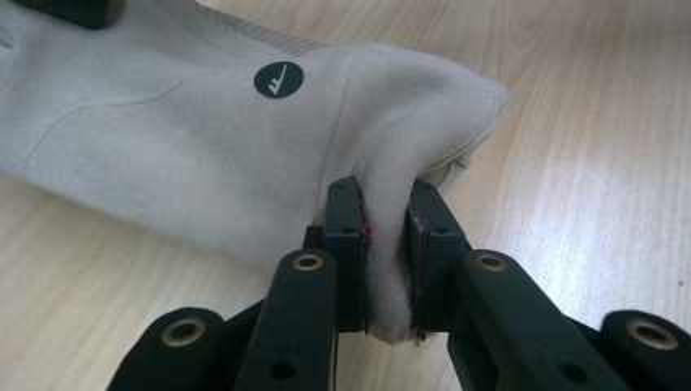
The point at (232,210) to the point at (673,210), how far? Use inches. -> About 7 inches
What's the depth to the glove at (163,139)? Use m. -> About 0.12 metres
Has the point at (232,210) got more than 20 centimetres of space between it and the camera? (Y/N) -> N
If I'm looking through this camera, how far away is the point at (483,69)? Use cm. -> About 18 centimetres
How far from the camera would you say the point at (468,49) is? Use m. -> About 0.19 metres
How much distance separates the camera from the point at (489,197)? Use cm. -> About 15 centimetres
